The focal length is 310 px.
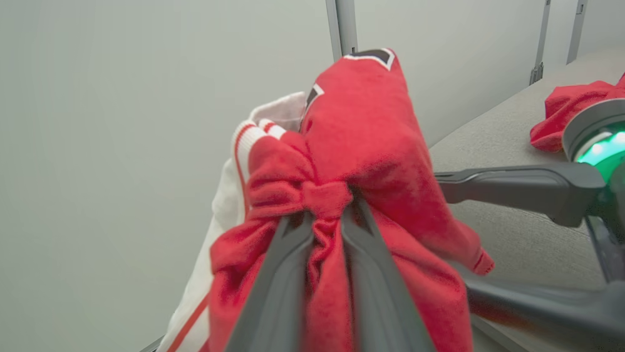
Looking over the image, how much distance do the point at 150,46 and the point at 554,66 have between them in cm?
161.5

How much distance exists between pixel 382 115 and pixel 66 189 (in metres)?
0.54

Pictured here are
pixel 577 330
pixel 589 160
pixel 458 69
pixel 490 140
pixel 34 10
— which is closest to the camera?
pixel 577 330

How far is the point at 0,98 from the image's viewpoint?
39.6 centimetres

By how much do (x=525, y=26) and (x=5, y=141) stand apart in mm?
1544

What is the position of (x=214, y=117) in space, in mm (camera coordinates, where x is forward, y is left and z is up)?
(567, 177, 107)

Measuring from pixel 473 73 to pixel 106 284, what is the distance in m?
1.18

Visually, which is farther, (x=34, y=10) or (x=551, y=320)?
(x=34, y=10)

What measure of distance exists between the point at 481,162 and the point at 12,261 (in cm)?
72.6

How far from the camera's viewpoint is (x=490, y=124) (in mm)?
562

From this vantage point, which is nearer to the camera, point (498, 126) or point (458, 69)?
point (498, 126)

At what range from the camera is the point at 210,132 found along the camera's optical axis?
57.1 cm

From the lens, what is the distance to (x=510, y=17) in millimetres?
1042

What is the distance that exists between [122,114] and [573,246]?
644 mm

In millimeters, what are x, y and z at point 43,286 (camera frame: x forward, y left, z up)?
(496, 424, -174)

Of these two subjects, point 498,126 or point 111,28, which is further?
point 498,126

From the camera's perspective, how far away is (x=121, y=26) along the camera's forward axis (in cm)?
44.4

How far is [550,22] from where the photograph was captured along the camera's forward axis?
3.977 feet

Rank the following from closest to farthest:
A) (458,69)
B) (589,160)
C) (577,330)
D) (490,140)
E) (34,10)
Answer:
(577,330) < (589,160) < (34,10) < (490,140) < (458,69)

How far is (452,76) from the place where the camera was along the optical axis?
3.127 feet

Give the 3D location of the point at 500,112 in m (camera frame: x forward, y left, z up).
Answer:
(0.608, -0.396, 0.133)

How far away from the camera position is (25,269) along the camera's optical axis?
47.4cm

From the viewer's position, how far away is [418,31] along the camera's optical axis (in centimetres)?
79.5
